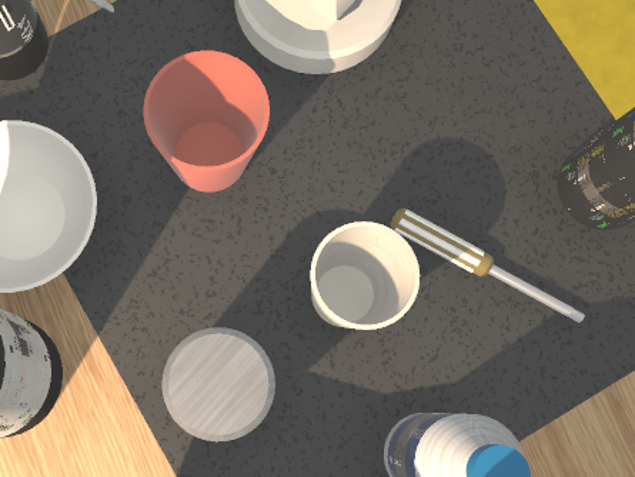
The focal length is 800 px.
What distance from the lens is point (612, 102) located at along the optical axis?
1.463 metres

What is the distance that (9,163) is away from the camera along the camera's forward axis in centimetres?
58.1

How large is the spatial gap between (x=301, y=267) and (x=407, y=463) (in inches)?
6.57

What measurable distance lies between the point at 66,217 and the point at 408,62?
0.290 meters

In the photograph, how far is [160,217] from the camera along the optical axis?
0.595m

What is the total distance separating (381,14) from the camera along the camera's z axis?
609 millimetres

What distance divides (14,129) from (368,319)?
0.287 metres

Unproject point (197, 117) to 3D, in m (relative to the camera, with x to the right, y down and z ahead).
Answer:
(-0.090, -0.091, 0.600)

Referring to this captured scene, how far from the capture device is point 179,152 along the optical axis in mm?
602

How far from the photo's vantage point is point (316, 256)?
0.510 meters

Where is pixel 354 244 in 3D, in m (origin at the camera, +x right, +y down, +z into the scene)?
(0.025, 0.005, 0.553)

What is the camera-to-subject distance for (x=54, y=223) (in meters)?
0.580

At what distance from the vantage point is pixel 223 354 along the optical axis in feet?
1.505
